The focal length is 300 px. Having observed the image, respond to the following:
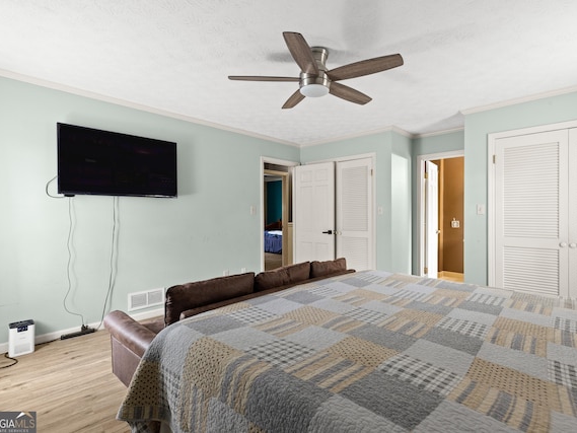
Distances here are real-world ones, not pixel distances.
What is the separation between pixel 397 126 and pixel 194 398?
407cm

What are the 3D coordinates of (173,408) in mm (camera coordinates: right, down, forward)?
(-456, 765, 1203)

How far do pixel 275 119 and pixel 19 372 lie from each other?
11.2ft

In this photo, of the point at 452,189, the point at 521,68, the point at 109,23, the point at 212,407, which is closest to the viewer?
the point at 212,407

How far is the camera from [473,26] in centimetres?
190

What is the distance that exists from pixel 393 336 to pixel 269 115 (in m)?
3.07

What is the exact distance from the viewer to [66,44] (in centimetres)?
219

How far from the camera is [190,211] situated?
12.6 ft

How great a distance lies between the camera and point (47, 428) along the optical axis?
5.55ft

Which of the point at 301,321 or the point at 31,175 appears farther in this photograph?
the point at 31,175

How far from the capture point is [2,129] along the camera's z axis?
2607 mm

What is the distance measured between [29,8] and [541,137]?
4.31 m

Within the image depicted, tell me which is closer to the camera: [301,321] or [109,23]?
[301,321]

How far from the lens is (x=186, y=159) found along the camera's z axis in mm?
3805

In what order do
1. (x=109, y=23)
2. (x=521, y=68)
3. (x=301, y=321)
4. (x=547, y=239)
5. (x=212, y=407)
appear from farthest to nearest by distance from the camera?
(x=547, y=239) → (x=521, y=68) → (x=109, y=23) → (x=301, y=321) → (x=212, y=407)

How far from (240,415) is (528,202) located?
350 centimetres

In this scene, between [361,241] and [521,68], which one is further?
[361,241]

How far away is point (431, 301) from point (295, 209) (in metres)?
3.68

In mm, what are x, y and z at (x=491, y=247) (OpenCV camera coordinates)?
(2280, 352, 3286)

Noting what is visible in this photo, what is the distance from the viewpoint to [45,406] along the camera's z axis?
189 centimetres

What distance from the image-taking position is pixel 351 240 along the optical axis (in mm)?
4624

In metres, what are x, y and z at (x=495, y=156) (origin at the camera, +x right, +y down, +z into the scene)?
(2.30, -0.67, 3.25)

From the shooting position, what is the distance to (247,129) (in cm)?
432
